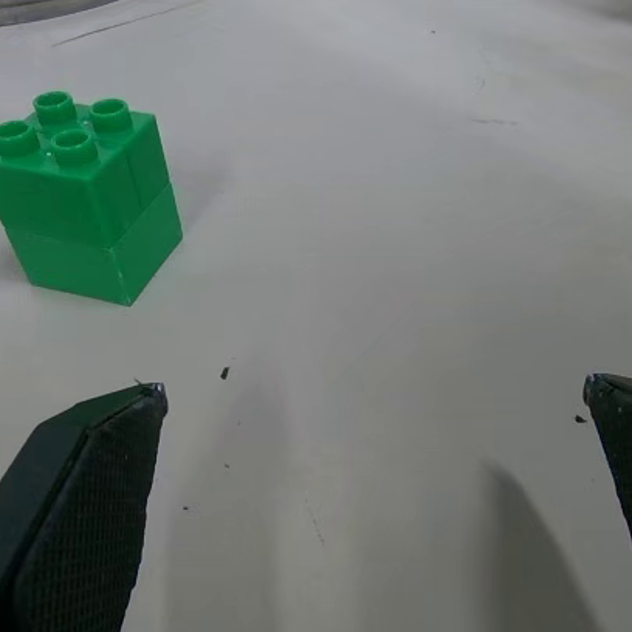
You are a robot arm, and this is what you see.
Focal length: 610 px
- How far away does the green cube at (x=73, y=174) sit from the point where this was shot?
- approximately 13.9 cm
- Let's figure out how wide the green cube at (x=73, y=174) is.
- approximately 4.5 cm
